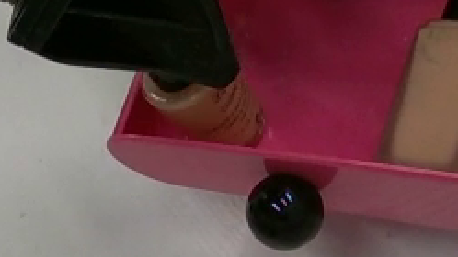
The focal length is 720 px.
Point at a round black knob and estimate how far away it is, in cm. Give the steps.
Location: (284, 206)
Edge pixels: (247, 212), (322, 212)
Size in the image = 322 - 247 = 75 px
True size ≈ 2.9 cm
Distance = focal length * true size / size in the image = 720 * 2.9 / 75 = 27.8 cm
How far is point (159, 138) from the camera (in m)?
0.30
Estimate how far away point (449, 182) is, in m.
0.24
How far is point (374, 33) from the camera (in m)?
0.32
